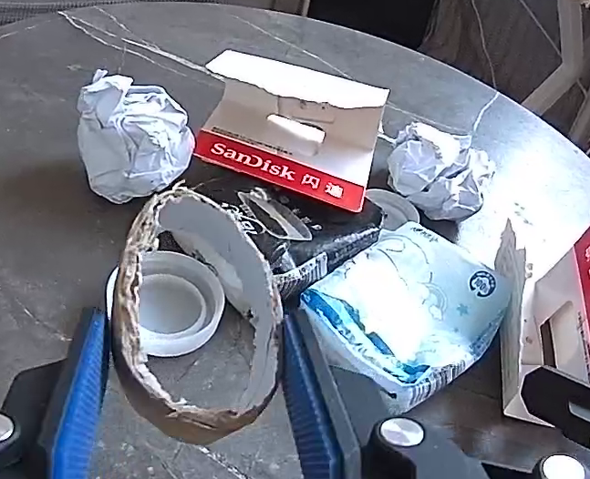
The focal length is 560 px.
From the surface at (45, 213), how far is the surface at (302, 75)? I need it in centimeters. Roughly 12.4cm in a straight line.
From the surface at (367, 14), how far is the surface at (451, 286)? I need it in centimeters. Roughly 157.1cm in a straight line.
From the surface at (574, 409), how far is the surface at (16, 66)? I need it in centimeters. Roughly 32.6cm in a straight line.
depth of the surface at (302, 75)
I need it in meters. Close to 0.234m.
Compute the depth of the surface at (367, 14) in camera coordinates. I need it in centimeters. Approximately 161.0cm.
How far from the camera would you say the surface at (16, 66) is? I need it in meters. Around 0.290m.
